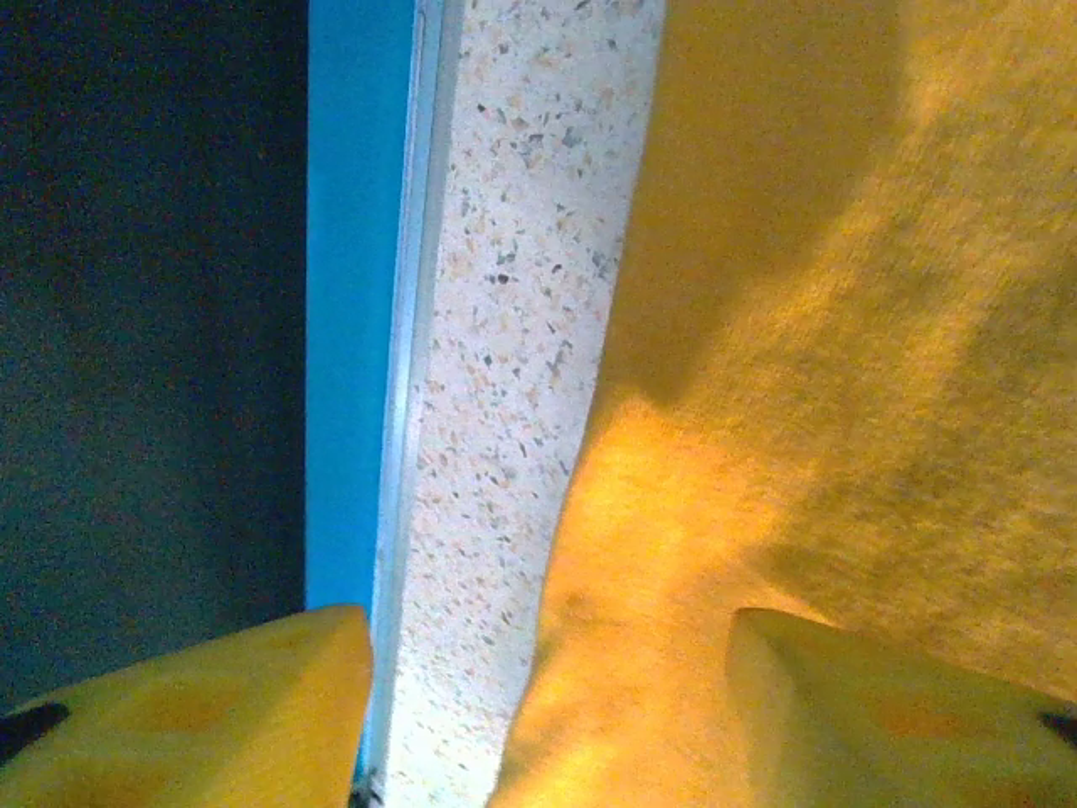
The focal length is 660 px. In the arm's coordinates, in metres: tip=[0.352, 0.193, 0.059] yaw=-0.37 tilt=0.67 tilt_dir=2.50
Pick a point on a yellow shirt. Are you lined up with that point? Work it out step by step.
Yellow shirt: pixel (842, 337)
Spot straight below the gripper: (653, 556)
Error right in the picture ≈ 0.026 m
Error up in the picture ≈ 0.042 m
Picture right, in the arm's axes = (cos(yaw), sin(yaw)) = (cos(-0.37), sin(-0.37)) = (0.932, -0.362)
Picture up, in the arm's axes = (-sin(yaw), cos(yaw)) = (0.362, 0.932)
Move = error right × picture right + error up × picture up = 0.026 × (0.932, -0.362) + 0.042 × (0.362, 0.932) = (0.039, 0.030) m
New position = tip + move = (0.352, 0.193) + (0.039, 0.030) = (0.391, 0.223) m
Distance to move = √(0.039² + 0.030²) = 0.049 m
Lined up (within 0.02 m)? 0.049 ≥ 0.02, so no
